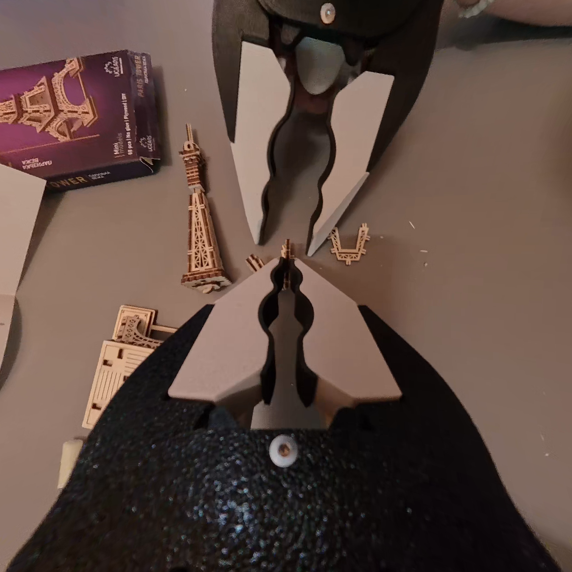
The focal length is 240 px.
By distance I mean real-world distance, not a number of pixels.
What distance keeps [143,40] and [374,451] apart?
314 millimetres

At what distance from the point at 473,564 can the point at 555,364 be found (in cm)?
20.1

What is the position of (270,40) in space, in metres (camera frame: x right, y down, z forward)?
(-0.007, -0.113, 0.110)

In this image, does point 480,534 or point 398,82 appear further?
point 398,82

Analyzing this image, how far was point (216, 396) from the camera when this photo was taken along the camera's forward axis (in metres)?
0.064

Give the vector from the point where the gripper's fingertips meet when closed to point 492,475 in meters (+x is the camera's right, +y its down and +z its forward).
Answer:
(0.043, 0.054, -0.103)

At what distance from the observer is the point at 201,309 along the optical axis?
9.5 cm

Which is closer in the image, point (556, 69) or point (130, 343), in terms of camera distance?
point (130, 343)

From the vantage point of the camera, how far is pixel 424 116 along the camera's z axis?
0.189 m

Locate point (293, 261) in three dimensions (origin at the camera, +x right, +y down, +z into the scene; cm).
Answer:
(0.4, -1.3, 13.0)

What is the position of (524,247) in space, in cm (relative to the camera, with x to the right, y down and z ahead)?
(17.3, -2.8, 17.5)

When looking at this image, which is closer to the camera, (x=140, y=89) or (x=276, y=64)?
(x=276, y=64)

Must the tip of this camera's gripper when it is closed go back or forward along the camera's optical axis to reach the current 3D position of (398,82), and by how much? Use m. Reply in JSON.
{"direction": "back", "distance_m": 0.042}

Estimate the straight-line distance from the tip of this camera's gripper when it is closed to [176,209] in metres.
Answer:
0.098

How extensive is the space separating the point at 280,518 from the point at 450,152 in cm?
23.9

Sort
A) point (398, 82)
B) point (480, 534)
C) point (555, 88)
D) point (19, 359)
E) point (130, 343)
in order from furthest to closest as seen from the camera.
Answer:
point (555, 88) → point (19, 359) → point (130, 343) → point (398, 82) → point (480, 534)

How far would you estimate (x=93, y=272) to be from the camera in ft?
0.579

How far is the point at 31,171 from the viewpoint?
0.552 feet

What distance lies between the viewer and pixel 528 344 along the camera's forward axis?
16.6 cm

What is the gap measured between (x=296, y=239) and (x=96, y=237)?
15.0 cm

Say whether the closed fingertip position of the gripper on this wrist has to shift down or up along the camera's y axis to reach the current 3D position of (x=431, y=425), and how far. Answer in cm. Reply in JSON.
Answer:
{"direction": "down", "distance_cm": 4.8}

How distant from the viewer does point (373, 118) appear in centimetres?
11.8

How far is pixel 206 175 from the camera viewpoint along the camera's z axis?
0.185m

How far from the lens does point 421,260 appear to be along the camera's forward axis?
0.175 m

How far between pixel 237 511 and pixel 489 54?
323 millimetres

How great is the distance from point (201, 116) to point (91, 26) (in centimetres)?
12.8

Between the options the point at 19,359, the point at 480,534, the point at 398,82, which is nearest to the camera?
the point at 480,534
